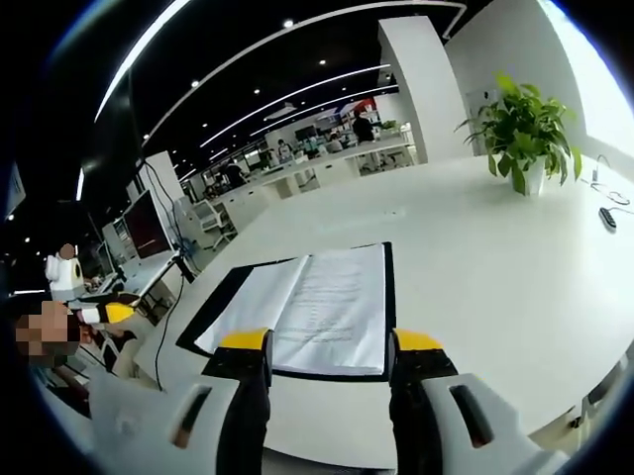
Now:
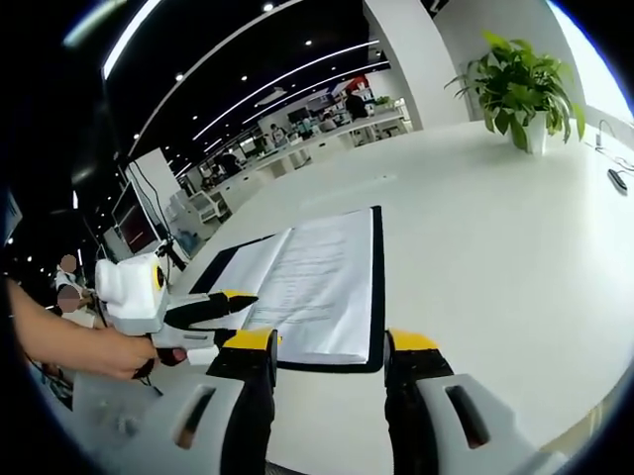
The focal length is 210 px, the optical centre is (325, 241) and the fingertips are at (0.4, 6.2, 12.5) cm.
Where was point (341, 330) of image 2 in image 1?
[362, 350]
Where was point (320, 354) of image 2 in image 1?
[345, 368]
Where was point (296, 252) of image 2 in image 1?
[315, 280]
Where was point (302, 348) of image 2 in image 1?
[330, 363]
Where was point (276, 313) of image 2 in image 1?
[303, 333]
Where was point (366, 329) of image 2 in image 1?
[381, 348]
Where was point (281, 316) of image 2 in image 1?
[308, 335]
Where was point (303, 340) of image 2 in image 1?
[330, 357]
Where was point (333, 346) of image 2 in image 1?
[357, 362]
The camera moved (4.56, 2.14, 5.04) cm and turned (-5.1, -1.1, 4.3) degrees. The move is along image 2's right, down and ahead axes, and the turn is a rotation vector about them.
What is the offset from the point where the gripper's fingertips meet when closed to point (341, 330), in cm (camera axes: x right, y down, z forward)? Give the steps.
Same point in image 1: (362, 350)
Lens distortion: too large to triangulate
Depth ≈ 20.1 cm
Right of the camera ≈ 1.6 cm
Down from the camera ≈ 9.2 cm
Offset = (right, down, depth) - fingertips = (1.6, 9.2, 20.1) - (0.4, 6.2, 12.5) = (1.2, 3.0, 7.6) cm
If I closed now, would that point be between the fingertips? no
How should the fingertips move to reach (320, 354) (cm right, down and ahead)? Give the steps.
Same point in image 1: (345, 368)
Lens distortion: too large to triangulate
Depth ≈ 18.8 cm
Right of the camera ≈ -0.5 cm
Down from the camera ≈ 11.3 cm
Offset = (right, down, depth) - fingertips = (-0.5, 11.3, 18.8) - (0.4, 6.2, 12.5) = (-0.9, 5.1, 6.3) cm
If I closed now, would that point be between the fingertips? no
